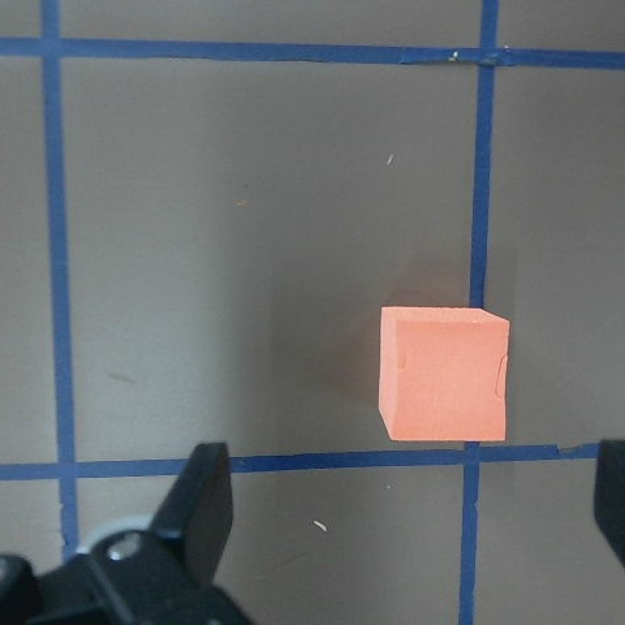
fingertip-to-small orange matte foam cube at pixel (442, 354) distance = 6.0 inches.
